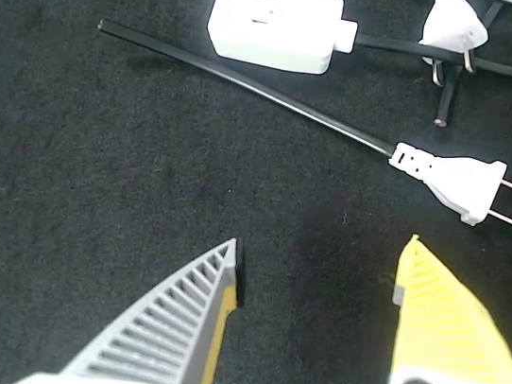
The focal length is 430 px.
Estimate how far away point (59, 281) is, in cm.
17.1
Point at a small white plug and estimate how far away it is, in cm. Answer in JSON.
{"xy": [465, 183], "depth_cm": 15.6}
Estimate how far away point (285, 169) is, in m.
0.174
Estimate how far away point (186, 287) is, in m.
0.105
